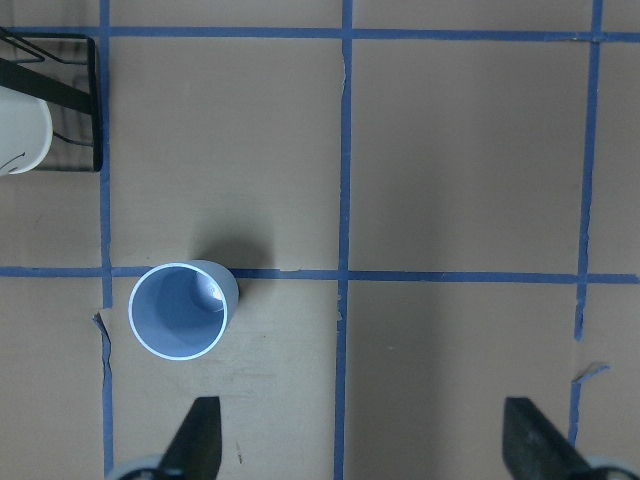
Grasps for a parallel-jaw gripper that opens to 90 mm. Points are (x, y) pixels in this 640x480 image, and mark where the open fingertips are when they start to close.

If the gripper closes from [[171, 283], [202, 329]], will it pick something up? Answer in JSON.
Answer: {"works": false, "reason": "misses"}

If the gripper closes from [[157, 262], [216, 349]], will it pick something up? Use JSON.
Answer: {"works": true}

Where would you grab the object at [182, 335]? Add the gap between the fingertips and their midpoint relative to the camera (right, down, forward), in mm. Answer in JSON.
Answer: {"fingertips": [[156, 263], [216, 348]], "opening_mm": 90, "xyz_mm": [-119, 58, 399]}

